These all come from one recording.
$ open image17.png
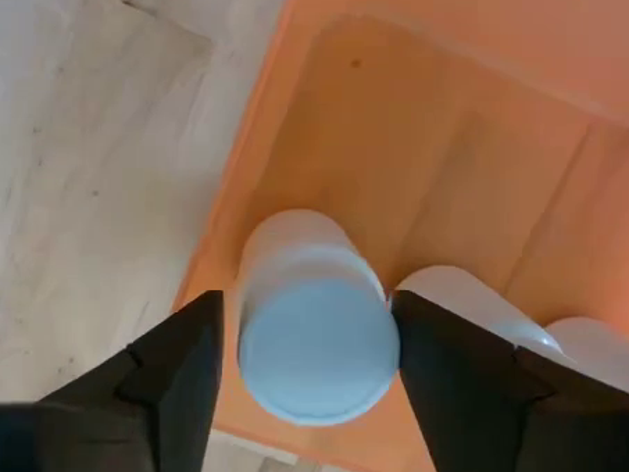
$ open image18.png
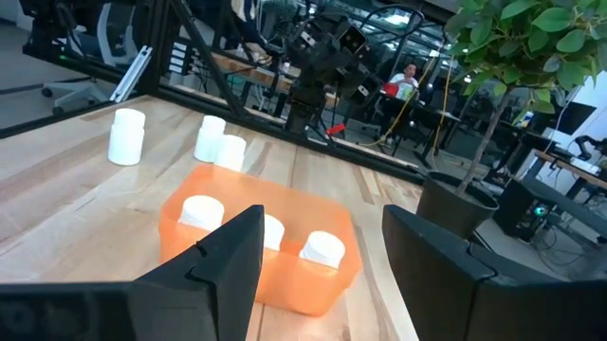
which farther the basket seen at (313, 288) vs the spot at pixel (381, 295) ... The spot at pixel (381, 295).
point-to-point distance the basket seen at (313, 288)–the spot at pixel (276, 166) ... 34.7 centimetres.
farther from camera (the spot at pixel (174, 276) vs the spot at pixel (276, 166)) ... The spot at pixel (276, 166).
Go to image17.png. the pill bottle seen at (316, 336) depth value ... 9.3 centimetres.
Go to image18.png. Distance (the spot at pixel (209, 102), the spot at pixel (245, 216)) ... 72.8 centimetres.
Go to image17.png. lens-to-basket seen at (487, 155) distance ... 16.8 centimetres.
